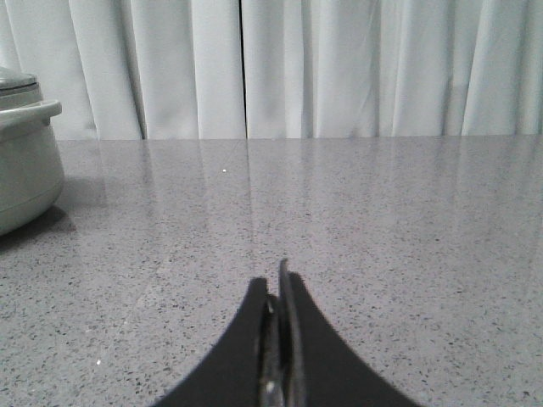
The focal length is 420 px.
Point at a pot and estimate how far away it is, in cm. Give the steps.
Location: (30, 165)
Endpoints: (31, 75), (31, 219)
Span in the image = 219 - 75 = 144 px
Actual span ≈ 14.2 cm
Depth = focal length * actual span / span in the image = 420 * 14.2 / 144 = 41.4 cm
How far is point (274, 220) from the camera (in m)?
0.427
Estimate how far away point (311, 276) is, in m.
0.326
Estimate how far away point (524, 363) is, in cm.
23.4
